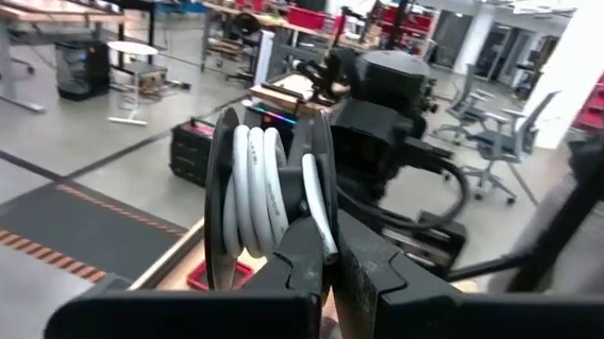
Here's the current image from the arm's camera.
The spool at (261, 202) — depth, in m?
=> 0.109
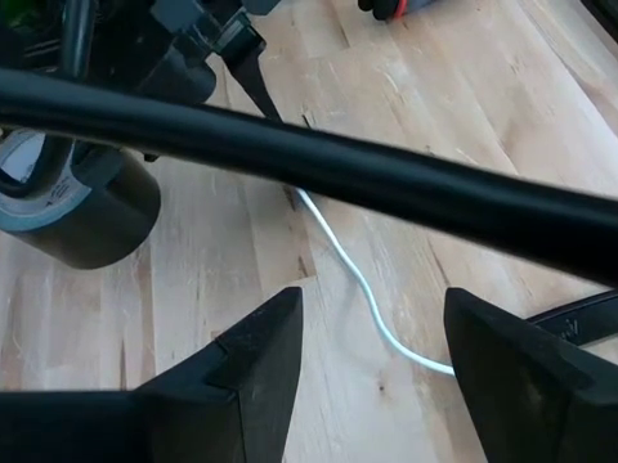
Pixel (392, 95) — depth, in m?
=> 0.380
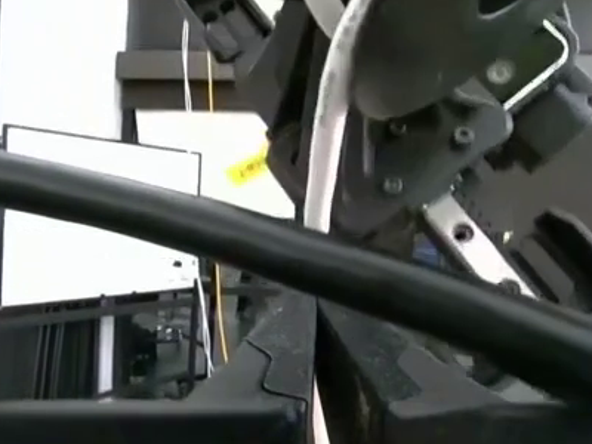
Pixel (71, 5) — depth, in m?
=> 2.879
